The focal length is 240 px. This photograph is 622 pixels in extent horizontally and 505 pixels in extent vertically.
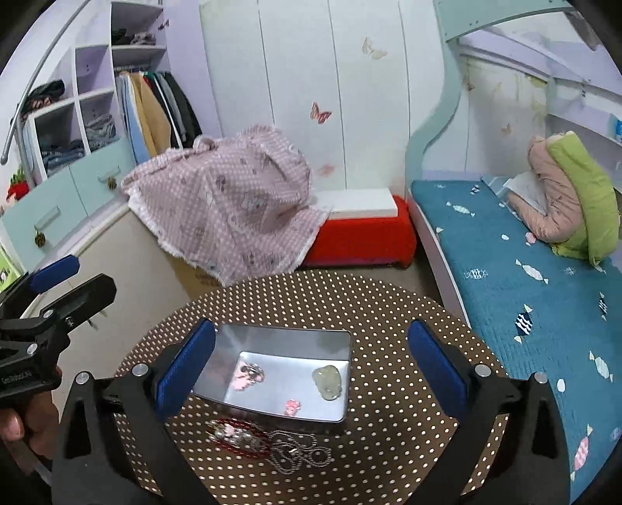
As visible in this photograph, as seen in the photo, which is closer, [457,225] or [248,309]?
[248,309]

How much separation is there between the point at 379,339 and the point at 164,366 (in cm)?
26.3

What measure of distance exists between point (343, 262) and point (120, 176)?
4.118 feet

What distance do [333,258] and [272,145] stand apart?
27.23 inches

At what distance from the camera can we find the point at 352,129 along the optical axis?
1240 millimetres

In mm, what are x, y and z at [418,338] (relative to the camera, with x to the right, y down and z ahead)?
(50, 39, 98)

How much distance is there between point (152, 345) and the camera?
0.302 meters

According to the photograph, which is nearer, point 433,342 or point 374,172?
point 433,342

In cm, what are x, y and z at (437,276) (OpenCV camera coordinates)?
(52.3, 9.8, 89.4)

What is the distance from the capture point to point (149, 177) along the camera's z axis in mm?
812

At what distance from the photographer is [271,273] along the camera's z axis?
3.348ft

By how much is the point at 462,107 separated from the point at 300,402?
5.150 feet

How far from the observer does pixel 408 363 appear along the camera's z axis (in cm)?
24.3

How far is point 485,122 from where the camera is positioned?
3.325 feet

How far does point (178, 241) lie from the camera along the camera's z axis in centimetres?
88.0

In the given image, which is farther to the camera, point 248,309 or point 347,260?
point 347,260

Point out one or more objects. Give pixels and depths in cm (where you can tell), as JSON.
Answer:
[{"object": "small pink charm", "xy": [292, 406], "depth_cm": 22.2}, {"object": "red bead bracelet", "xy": [233, 436]}, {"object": "pink checked cloth", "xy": [233, 198], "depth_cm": 83.5}, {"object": "round brown polka-dot table", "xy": [350, 294], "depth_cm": 34.9}, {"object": "pale green stone", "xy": [328, 382], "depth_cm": 23.5}, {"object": "blue cover", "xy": [525, 272]}]

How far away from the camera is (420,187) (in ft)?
4.115
